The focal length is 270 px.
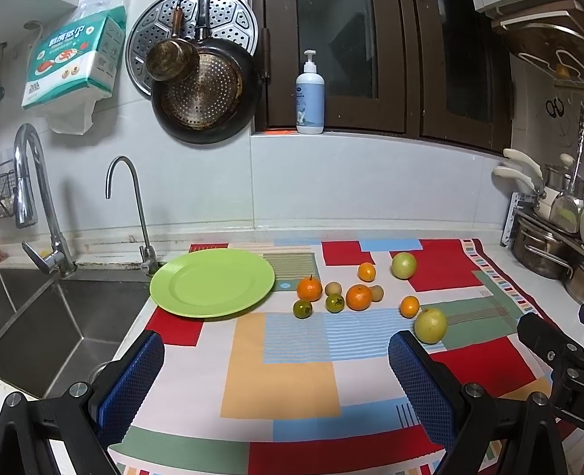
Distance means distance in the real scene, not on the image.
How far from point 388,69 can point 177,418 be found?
2.508 ft

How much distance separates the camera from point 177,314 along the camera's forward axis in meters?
0.379

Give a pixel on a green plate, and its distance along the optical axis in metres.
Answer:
(212, 284), 0.459 metres

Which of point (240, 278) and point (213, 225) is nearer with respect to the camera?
point (240, 278)

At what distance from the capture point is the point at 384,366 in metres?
0.298

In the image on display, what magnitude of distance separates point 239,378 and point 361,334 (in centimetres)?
17.7

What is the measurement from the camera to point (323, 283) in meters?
0.477

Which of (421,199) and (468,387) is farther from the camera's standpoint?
(421,199)

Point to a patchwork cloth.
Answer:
(280, 387)

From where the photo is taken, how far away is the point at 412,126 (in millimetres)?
598

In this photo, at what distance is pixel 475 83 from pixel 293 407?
86.1 cm

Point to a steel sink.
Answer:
(36, 325)

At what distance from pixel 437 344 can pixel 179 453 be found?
1.148 feet

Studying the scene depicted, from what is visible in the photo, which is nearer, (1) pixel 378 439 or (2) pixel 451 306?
(1) pixel 378 439

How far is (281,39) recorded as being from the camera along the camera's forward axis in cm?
50.3

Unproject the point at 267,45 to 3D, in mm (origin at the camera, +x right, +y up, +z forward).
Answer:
(-48, 429, 498)

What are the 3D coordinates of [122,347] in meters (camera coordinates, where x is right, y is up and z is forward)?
(-0.240, -0.153, 0.309)

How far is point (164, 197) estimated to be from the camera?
568 millimetres

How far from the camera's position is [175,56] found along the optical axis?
36.4cm

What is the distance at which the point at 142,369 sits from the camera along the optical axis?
8.0cm

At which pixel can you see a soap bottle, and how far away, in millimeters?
(309, 95), 507 millimeters
